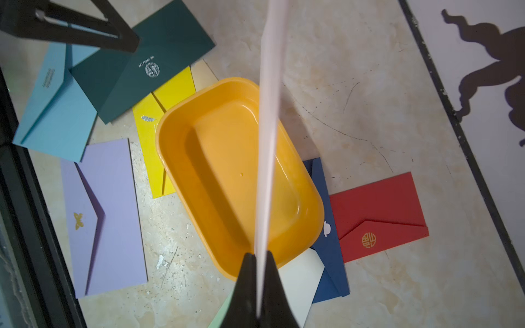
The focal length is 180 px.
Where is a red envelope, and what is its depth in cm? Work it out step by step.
Location: (378, 213)
Edge pixels: (336, 229), (419, 204)
Size in the image = sqrt((419 - 336)^2 + (229 - 204)^2) = 87 px
Actual size: about 15.9 cm
Distance from the camera = focal length * actual size / size in the image = 180 * 15.9 / 87 = 32.9 cm
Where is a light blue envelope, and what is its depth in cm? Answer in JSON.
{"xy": [55, 125], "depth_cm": 30.0}
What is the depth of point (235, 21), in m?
0.33
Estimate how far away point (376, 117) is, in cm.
33.6
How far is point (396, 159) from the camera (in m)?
0.33
